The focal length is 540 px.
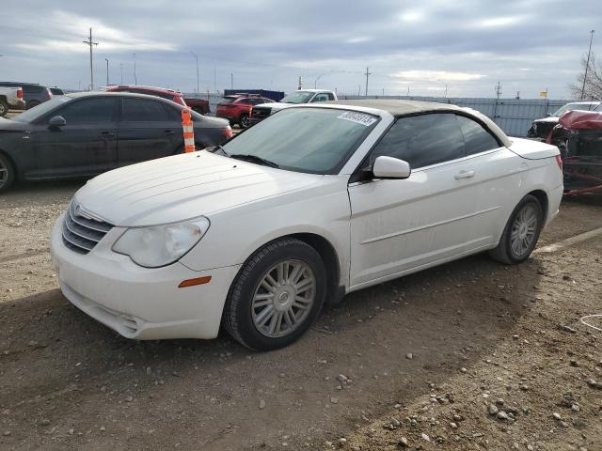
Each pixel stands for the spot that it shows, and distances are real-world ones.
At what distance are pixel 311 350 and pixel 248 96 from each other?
25.0m

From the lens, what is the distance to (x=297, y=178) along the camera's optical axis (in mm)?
3570

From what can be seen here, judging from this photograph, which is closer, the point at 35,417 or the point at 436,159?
the point at 35,417

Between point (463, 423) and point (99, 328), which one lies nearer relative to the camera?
point (463, 423)

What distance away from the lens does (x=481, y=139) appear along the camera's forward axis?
15.4 feet

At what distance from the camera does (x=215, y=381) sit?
3076mm

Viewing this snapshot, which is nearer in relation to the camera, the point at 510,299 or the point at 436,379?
the point at 436,379

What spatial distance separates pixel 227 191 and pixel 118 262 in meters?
0.77

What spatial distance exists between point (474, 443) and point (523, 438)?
0.27 metres

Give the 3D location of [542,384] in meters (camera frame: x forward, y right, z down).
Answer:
(3.20, 1.44, 0.95)

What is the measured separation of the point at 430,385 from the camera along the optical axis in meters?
3.14

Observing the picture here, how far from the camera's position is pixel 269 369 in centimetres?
321

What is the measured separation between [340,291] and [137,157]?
581 centimetres

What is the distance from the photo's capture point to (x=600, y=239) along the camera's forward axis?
648cm

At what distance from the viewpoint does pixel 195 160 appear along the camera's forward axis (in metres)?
4.22

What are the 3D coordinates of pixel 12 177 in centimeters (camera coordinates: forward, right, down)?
(759, -409, -69)

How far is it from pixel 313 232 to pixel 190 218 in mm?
806

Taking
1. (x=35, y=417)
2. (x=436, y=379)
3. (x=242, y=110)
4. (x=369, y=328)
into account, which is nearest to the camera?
(x=35, y=417)

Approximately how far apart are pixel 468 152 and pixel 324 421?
2.71 metres

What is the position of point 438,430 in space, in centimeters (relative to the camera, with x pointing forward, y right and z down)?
(274, 71, 105)

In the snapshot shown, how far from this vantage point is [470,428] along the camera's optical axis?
2.77 metres

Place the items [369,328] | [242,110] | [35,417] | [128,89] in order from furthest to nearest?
1. [242,110]
2. [128,89]
3. [369,328]
4. [35,417]

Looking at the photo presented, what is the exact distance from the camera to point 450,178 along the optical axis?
13.8 feet
